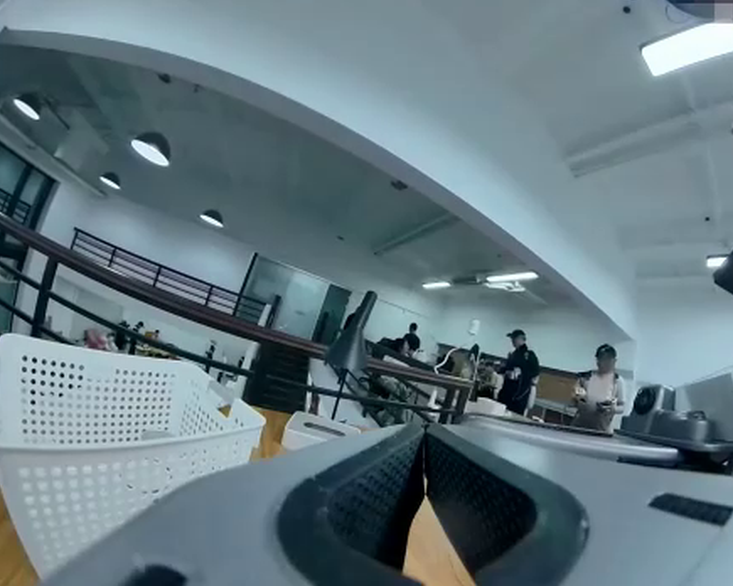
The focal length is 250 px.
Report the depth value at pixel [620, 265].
97.4 inches.
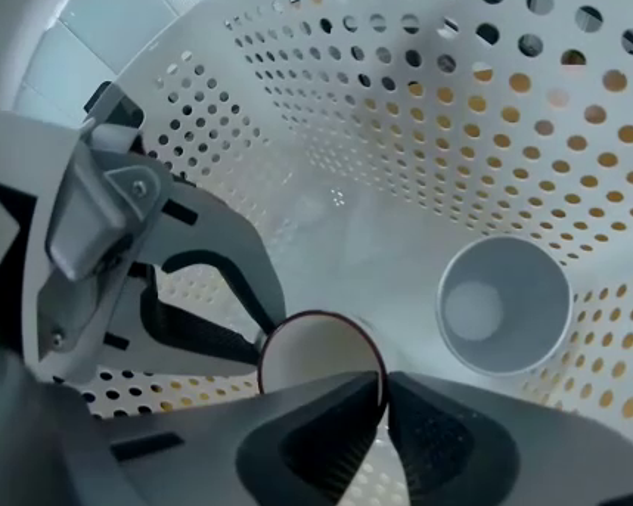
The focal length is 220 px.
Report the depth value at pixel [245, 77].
6.4 inches.
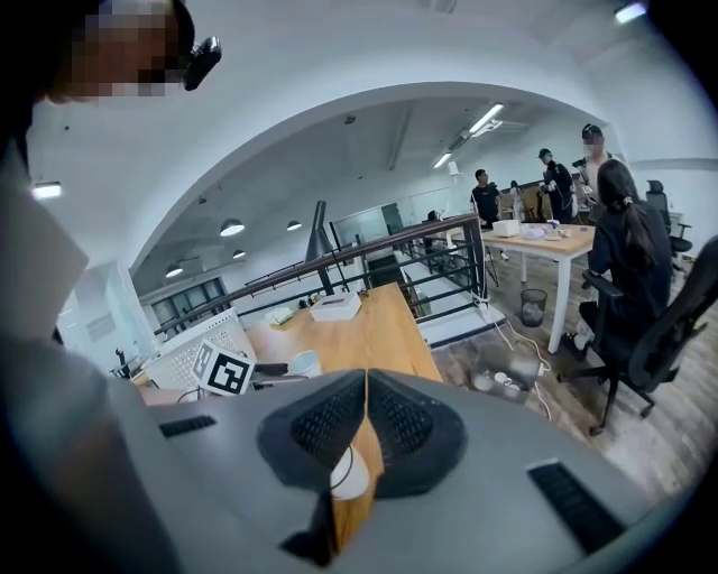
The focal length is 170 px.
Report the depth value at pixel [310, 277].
229.1 inches.
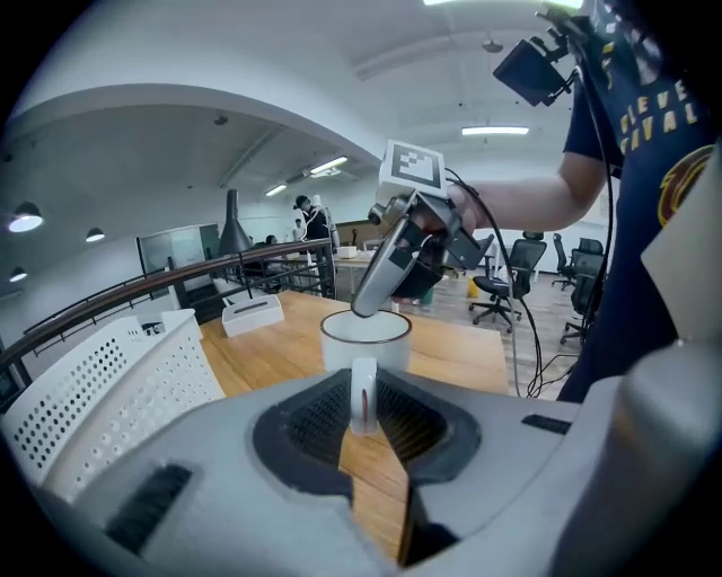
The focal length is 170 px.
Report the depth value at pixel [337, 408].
3.4 inches.
